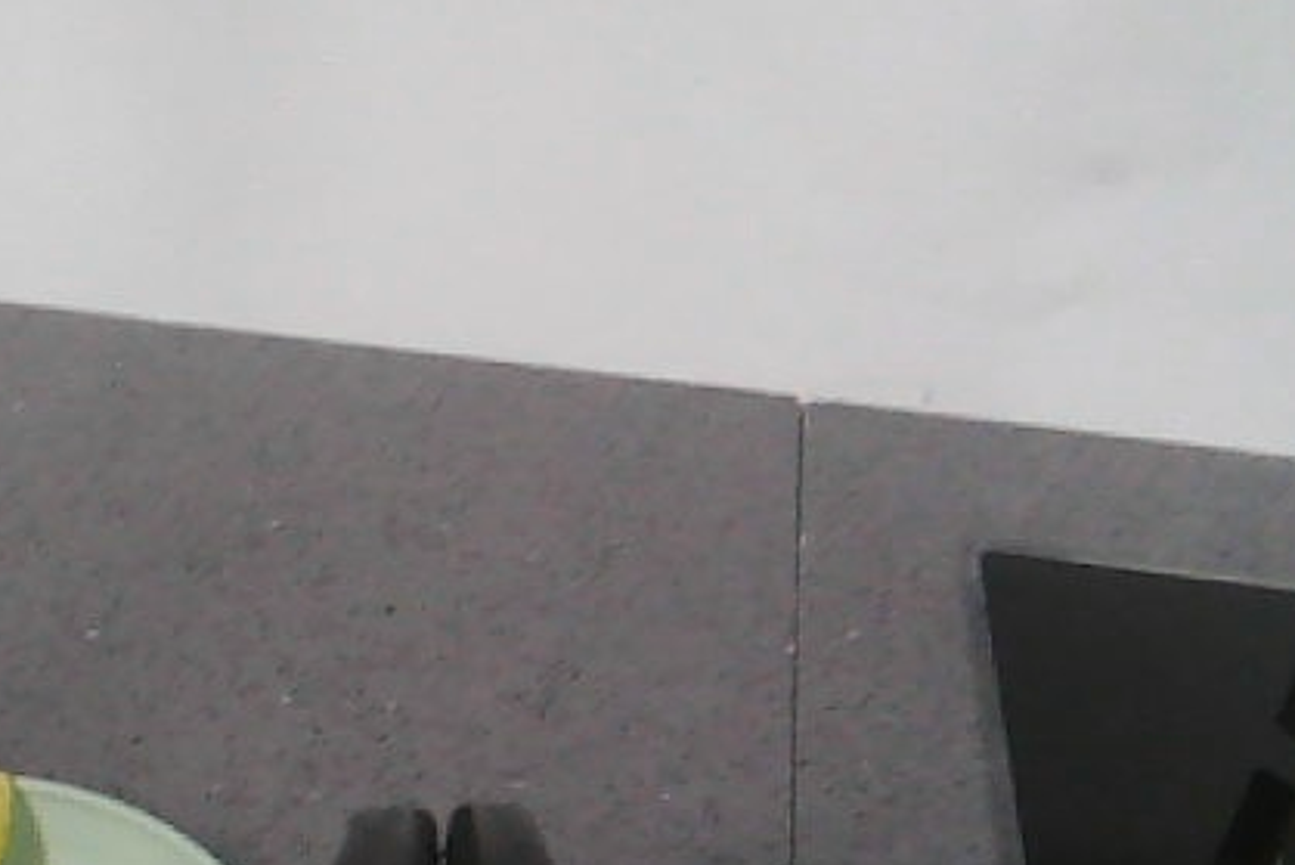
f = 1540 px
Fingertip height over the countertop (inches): 8.4
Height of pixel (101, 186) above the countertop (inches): 2.3
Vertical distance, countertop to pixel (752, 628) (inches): 0.0
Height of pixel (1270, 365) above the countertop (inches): 1.4
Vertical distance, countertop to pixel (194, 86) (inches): 4.1
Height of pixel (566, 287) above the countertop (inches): 1.4
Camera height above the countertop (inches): 12.1
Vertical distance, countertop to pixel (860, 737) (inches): 0.0
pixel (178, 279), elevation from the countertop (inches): 0.8
